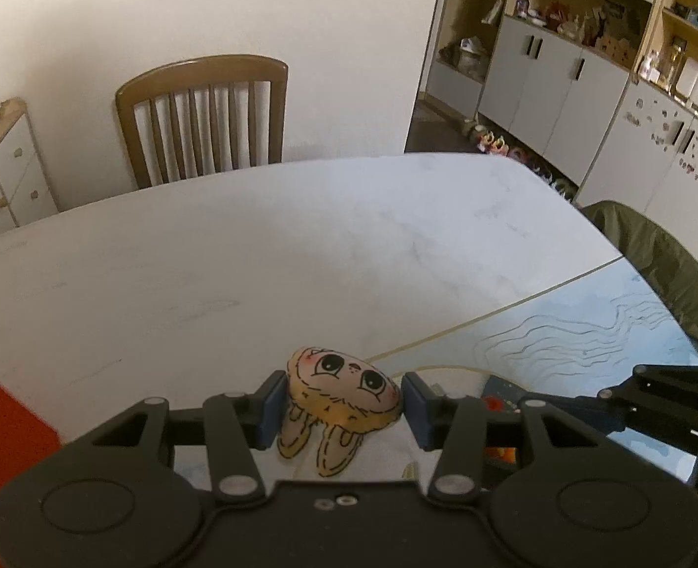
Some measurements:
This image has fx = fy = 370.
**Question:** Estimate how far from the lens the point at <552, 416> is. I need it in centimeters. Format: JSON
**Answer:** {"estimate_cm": 8.1}

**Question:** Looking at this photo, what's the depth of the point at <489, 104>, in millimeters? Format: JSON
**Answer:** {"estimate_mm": 2090}

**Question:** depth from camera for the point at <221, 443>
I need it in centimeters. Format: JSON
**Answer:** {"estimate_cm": 7.2}

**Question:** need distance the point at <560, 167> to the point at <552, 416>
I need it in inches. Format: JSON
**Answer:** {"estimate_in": 84.4}

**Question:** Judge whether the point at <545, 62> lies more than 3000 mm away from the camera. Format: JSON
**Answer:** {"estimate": false}

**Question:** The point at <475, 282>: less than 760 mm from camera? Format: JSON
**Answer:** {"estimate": true}

